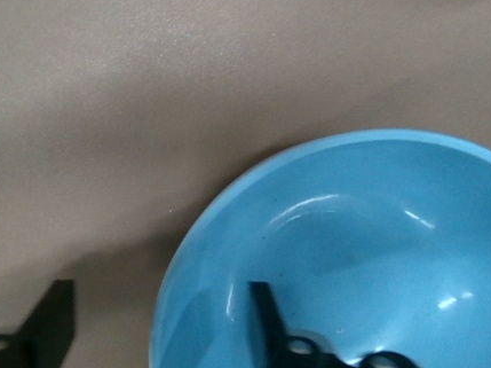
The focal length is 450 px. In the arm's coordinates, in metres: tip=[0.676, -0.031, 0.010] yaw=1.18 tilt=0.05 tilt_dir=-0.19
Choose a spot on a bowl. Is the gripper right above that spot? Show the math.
Bowl: at (391, 232)
Spot straight below the gripper: (161, 302)
Gap right in the picture ≈ 0.085 m
Gap up in the picture ≈ 0.025 m
Picture right, in the arm's axes = (cos(yaw), sin(yaw)) = (cos(1.18), sin(1.18)) = (0.381, 0.925)
Picture up, in the arm's axes = (-sin(yaw), cos(yaw)) = (-0.925, 0.381)
Move = gap right × picture right + gap up × picture up = 0.085 × (0.381, 0.925) + 0.025 × (-0.925, 0.381) = (0.009, 0.088) m
Goal = tip + move = (0.676, -0.031) + (0.009, 0.088) = (0.685, 0.057) m
Distance to move = √(0.009² + 0.088²) = 0.088 m
Lined up (within 0.02 m)? 0.088 ≥ 0.02, so no
